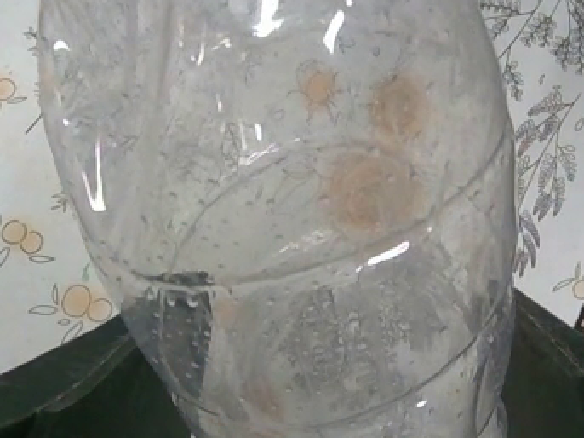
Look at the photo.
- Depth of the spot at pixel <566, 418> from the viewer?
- around 89 mm
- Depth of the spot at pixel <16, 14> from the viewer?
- around 283 mm
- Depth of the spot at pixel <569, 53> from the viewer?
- around 299 mm
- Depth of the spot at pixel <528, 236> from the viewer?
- around 290 mm
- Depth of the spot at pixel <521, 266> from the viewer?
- around 289 mm
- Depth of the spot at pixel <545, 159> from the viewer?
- around 294 mm
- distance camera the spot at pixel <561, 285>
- around 289 mm
